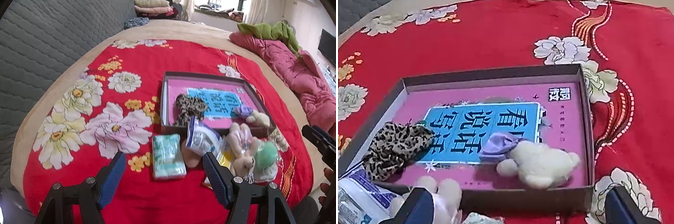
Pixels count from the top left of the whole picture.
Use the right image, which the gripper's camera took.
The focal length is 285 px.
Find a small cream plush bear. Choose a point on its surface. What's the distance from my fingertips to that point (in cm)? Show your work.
Where the fingertips would meet: at (523, 194), depth ≈ 12.9 cm
Small cream plush bear: at (541, 160), depth ≈ 25.4 cm
Ahead = object depth - fingertip depth = 25.4 - 12.9 = 12.5 cm
Right of the fingertips ≈ 1.6 cm
Down from the fingertips ≈ 0.4 cm
Distance = sqrt(ahead^2 + right^2 + down^2) = sqrt(12.5^2 + 1.6^2 + 0.4^2) = 12.6 cm
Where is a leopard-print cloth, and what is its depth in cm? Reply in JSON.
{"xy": [397, 147], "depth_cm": 31.3}
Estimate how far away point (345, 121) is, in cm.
40.5
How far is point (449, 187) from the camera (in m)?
0.24
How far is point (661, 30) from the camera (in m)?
0.52
